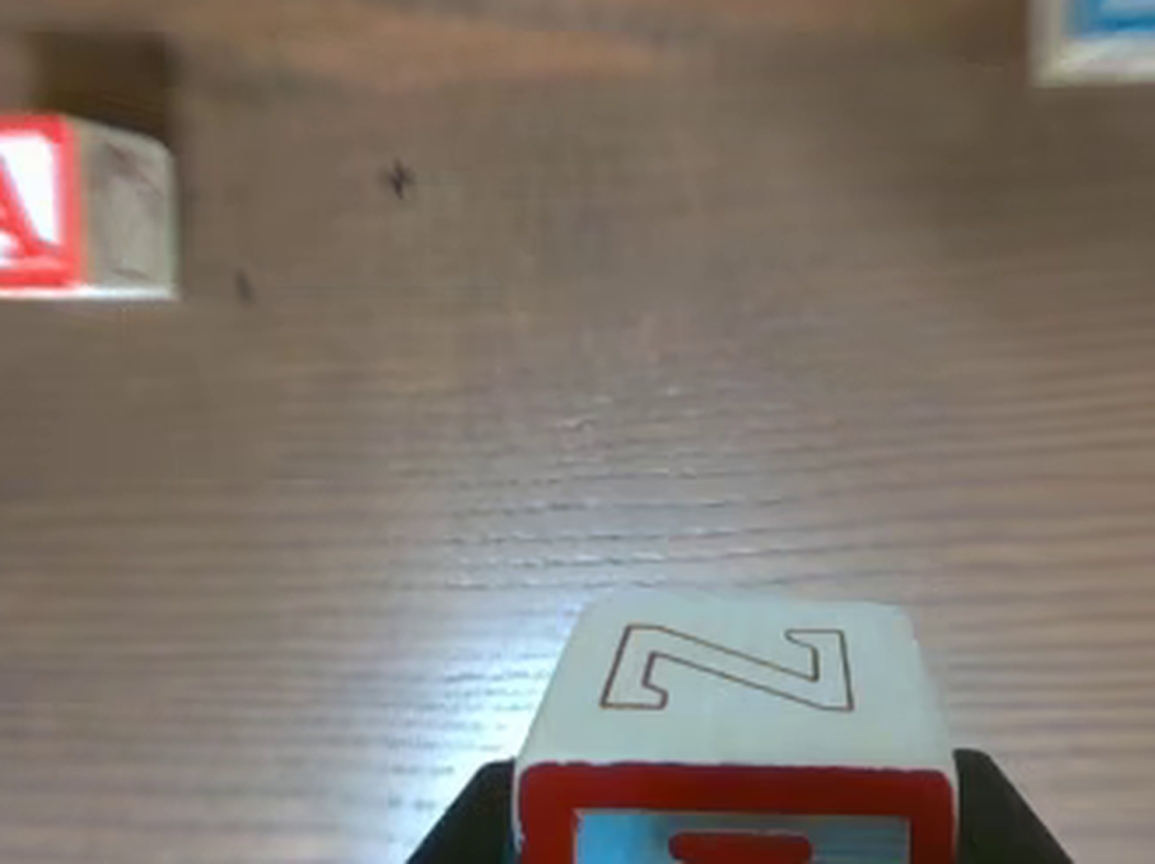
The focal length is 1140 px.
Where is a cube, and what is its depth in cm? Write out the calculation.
Location: (736, 774)
Opposite edges: (516, 830), (953, 830)
Size in pixels = 953 - 516 = 437 px
True size ≈ 3.0 cm
Distance = focal length * true size / size in pixels = 1140 * 3.0 / 437 = 7.8 cm
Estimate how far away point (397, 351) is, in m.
0.222
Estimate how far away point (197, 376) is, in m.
0.227
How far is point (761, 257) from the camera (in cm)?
21.4
